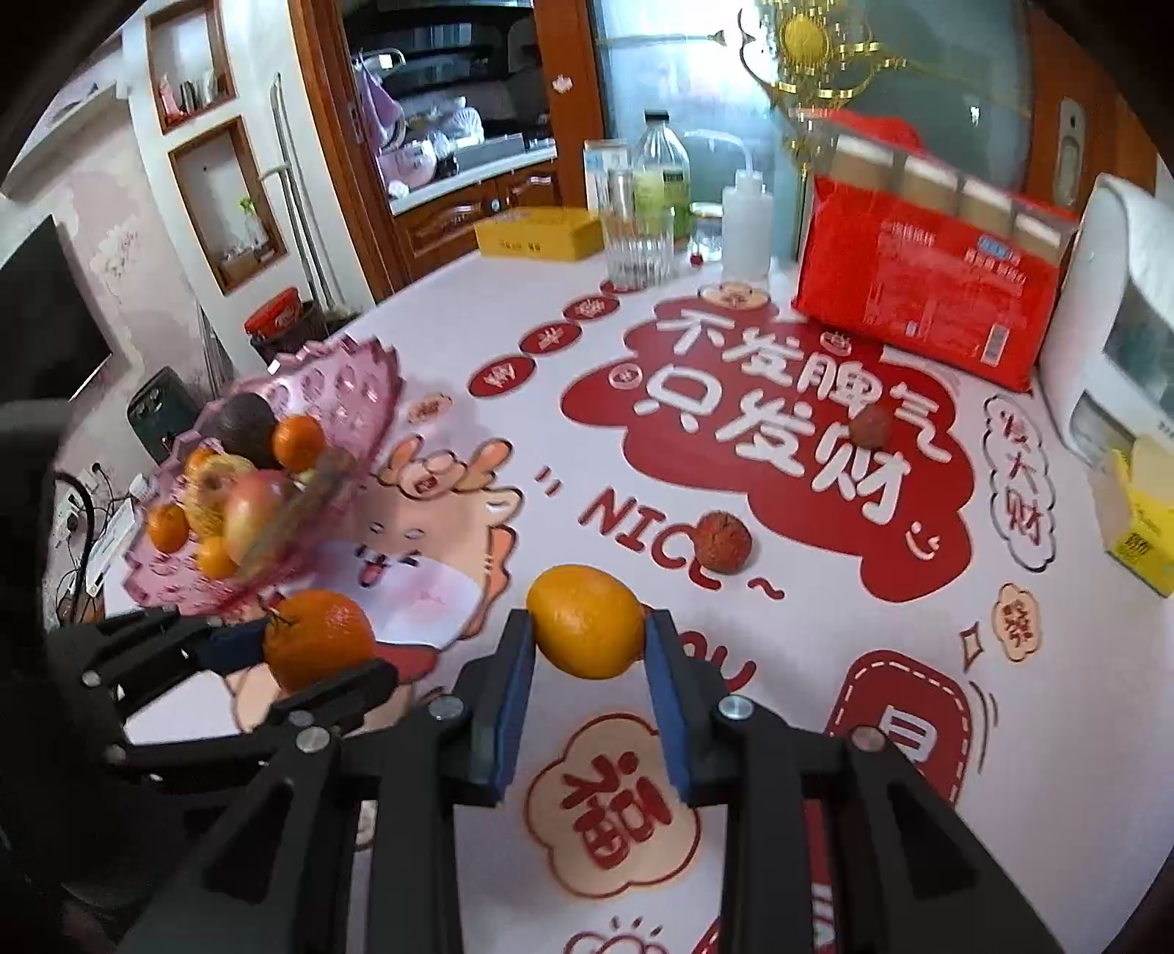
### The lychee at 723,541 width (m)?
About 0.033 meters.

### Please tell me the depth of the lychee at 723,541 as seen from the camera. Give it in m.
About 0.224 meters.

